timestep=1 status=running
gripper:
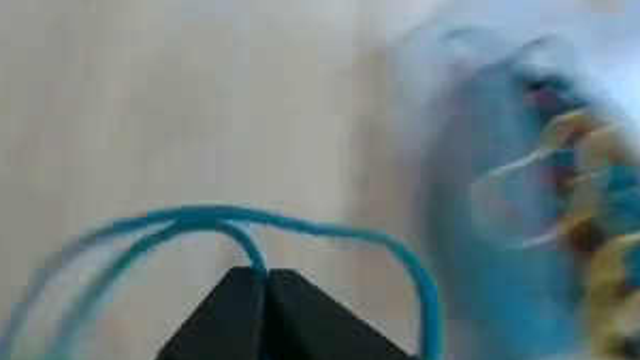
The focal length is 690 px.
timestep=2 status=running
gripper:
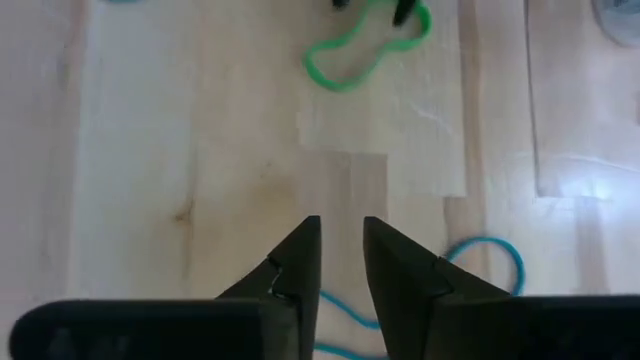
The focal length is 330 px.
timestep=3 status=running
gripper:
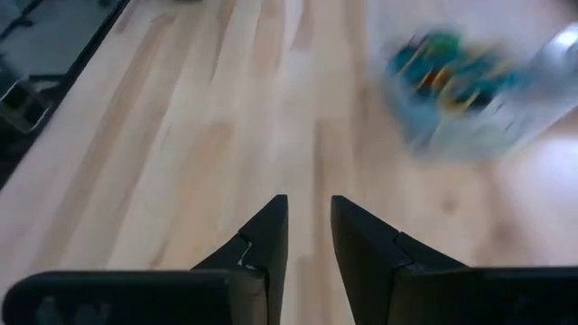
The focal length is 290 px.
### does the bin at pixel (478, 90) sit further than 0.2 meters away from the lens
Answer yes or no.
Yes.

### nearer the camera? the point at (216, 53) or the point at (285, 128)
The point at (285, 128).

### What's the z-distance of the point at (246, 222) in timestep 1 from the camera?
0.221 meters.

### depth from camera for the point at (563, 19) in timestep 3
0.437 meters.

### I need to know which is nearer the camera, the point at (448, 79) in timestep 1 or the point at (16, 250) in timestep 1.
The point at (16, 250) in timestep 1.

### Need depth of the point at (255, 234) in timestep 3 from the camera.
0.072 meters.

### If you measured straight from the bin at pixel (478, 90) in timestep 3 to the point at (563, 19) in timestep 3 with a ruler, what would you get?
0.324 meters.

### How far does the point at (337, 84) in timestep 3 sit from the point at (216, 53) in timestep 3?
0.178 meters.

